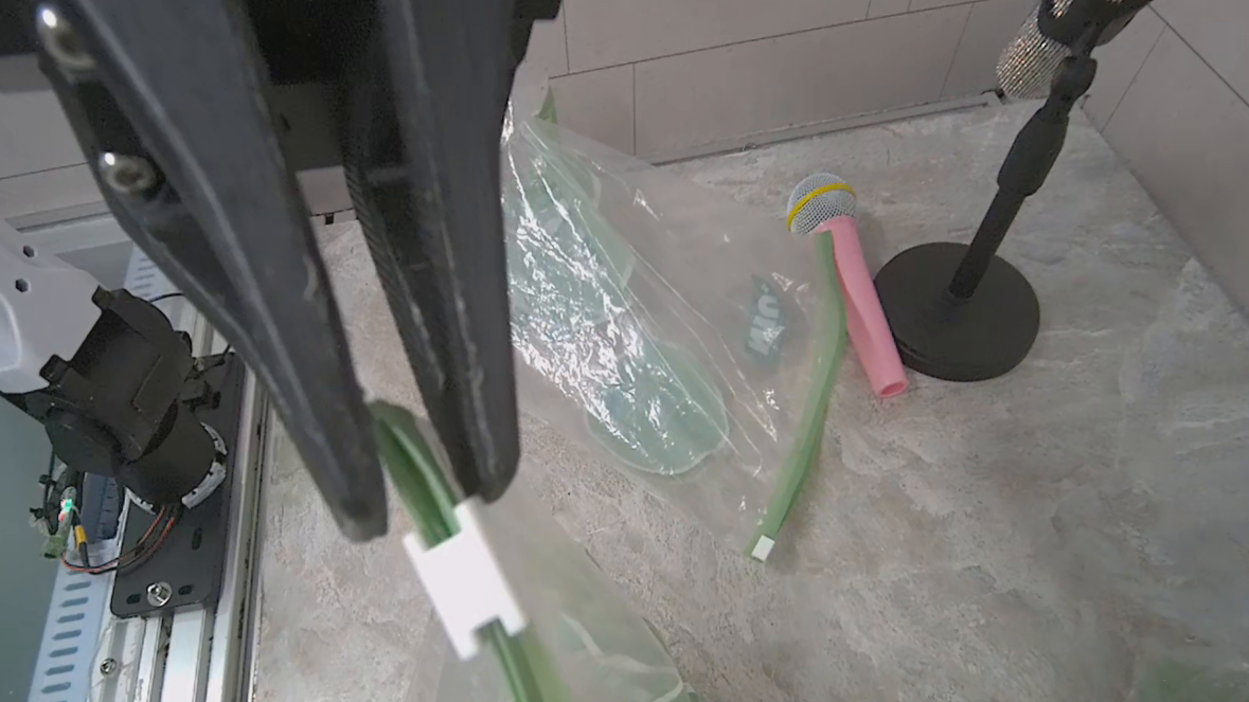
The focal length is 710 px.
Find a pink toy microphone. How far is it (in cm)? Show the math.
Location: (820, 201)
Endpoints: (812, 176), (870, 385)
Apparent size = √((870 - 812)² + (385 - 176)²) = 217 px
Real size ≈ 16.1 cm
Depth = focal length × real size / apparent size = 710 × 16.1 / 217 = 52.7 cm
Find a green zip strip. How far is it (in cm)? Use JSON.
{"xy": [835, 294], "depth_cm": 51.5}
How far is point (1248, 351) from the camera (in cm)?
49.5
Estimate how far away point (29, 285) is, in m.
0.368
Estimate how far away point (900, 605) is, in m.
0.435
